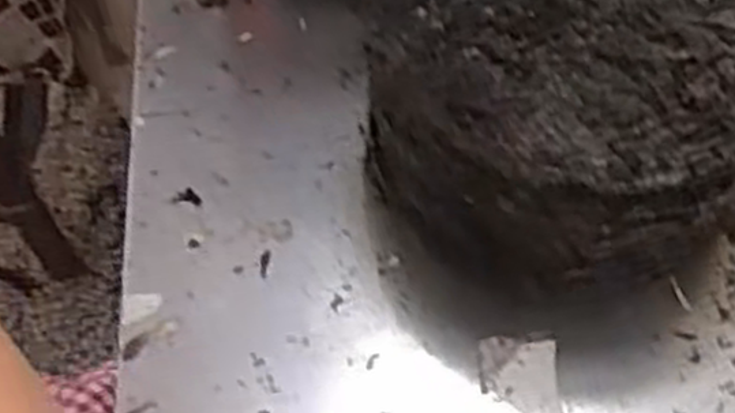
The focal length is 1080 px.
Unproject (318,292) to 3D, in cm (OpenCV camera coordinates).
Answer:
(-2.3, 4.2, 54.9)

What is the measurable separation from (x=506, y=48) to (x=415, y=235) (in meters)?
0.141

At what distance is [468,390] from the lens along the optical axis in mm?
523

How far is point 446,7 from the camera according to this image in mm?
461

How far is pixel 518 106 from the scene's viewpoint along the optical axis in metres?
0.434

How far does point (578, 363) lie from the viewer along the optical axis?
0.527 m

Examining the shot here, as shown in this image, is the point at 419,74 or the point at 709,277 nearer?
the point at 419,74

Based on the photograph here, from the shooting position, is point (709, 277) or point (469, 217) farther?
point (709, 277)

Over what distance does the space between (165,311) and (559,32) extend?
24.0cm

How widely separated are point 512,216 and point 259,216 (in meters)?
0.175

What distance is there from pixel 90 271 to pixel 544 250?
1.001m

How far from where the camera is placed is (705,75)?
43.9cm

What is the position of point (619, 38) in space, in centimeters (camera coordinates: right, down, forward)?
(10.8, -7.2, 45.1)

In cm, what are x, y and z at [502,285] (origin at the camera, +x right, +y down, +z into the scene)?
(6.9, 4.0, 54.5)

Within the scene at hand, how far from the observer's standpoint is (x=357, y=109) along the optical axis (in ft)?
1.967

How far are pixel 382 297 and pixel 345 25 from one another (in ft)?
0.556

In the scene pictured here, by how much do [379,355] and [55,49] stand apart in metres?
0.526

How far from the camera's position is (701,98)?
433 millimetres

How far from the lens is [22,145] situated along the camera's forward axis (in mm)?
1086

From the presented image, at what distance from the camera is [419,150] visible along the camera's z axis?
0.465 m
